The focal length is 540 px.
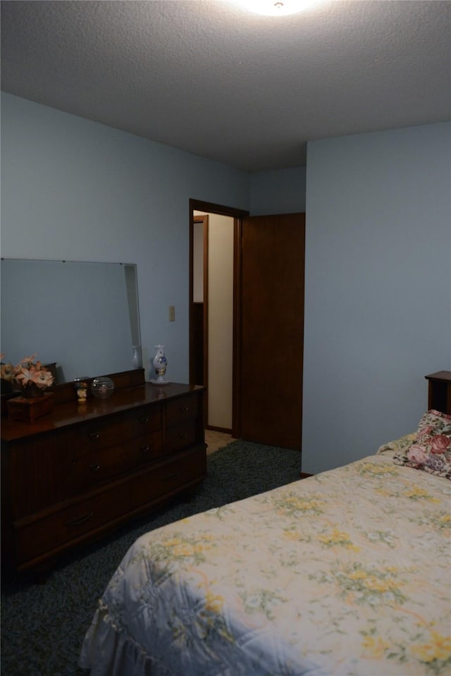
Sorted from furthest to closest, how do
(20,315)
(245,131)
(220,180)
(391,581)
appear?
(220,180)
(245,131)
(20,315)
(391,581)

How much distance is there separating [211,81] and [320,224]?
1473 mm

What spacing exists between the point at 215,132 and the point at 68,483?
2.40m

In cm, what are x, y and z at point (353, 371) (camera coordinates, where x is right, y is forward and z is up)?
(90, 382, -23)

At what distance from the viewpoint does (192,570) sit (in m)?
1.62

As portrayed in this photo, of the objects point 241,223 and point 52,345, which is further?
point 241,223

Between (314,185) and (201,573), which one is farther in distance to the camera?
(314,185)

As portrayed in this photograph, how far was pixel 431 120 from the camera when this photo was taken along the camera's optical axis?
3373 mm

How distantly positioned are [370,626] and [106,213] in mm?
2897

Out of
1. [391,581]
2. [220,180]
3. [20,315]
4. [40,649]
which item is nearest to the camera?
[391,581]

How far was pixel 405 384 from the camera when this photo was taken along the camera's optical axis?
3633mm

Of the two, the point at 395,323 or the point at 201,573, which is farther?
the point at 395,323

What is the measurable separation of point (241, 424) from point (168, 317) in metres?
1.48

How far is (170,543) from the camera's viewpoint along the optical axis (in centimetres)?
177

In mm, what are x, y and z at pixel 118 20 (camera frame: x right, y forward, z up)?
(-414, 2094, 1220)

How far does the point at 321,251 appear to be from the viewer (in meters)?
3.90

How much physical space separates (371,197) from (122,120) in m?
1.70

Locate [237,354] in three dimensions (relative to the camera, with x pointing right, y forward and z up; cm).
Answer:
(11, 504, -16)

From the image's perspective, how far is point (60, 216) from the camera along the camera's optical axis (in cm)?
323

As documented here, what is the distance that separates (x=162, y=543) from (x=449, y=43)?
7.50 ft

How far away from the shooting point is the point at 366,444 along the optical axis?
12.5 ft

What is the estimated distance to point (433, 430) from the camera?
2.56m

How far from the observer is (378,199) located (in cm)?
366
